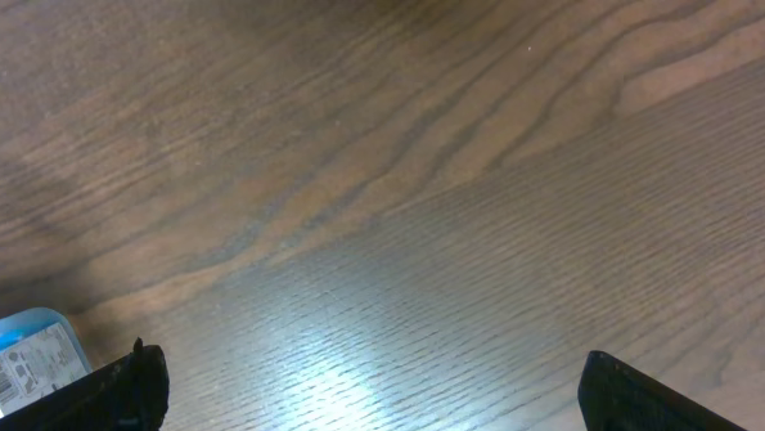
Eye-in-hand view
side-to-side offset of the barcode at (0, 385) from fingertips Roughly 7in to the left.
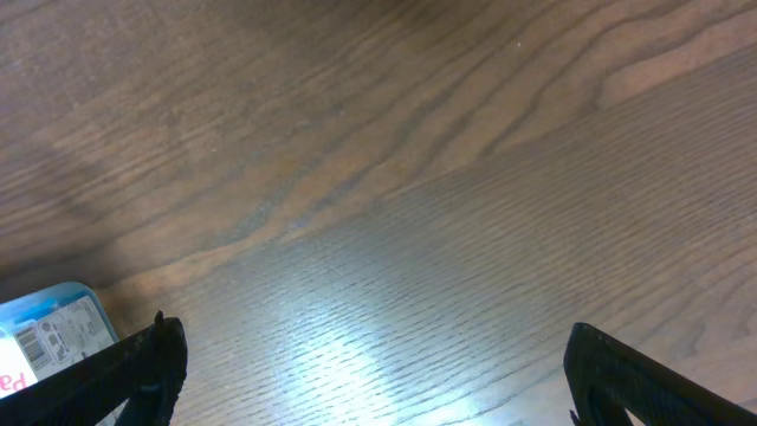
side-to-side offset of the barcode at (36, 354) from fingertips Roughly 7in to the left.
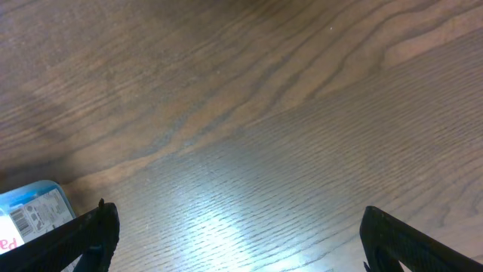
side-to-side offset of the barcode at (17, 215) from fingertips Roughly 7in to the left.
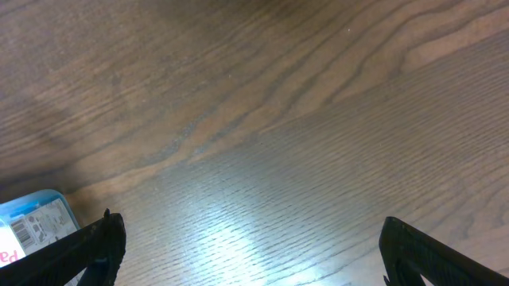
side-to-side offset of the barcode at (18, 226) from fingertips Roughly 7in to the left.
